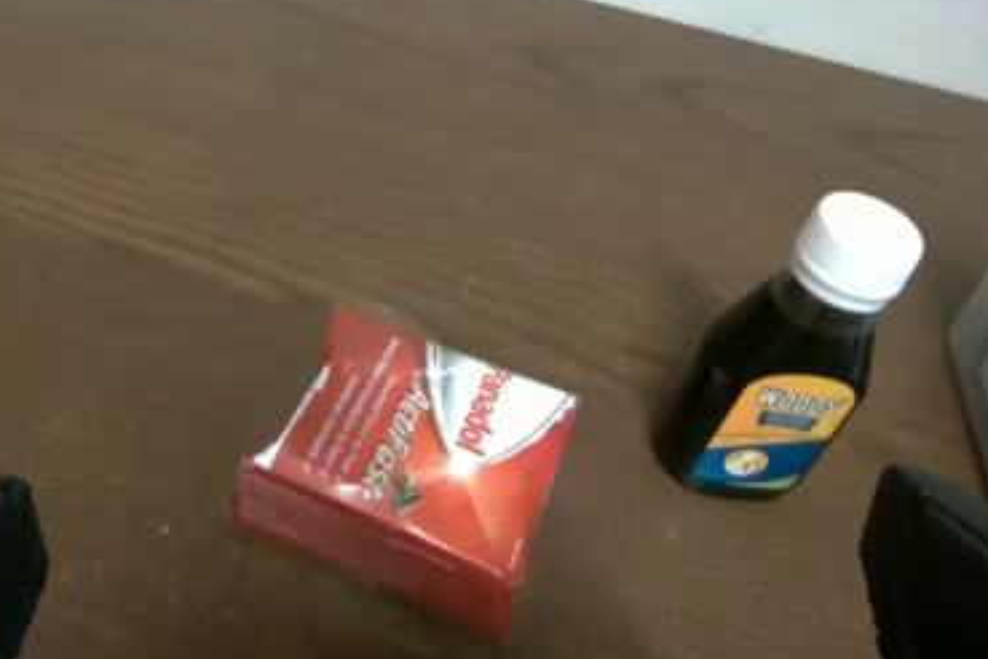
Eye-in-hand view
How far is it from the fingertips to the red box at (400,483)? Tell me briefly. About 6.0in straight-line.
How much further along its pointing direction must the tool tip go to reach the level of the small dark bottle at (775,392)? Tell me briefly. About 5.5in.
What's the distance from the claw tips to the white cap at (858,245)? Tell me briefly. My estimate: 7.2in.
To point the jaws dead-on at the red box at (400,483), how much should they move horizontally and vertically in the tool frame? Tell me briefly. Move 0.3in to the left and 4.1in down.
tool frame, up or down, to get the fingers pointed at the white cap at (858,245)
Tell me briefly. Shift down.
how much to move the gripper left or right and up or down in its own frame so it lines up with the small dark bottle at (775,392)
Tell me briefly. It's 4.1in to the right and 3.7in down.
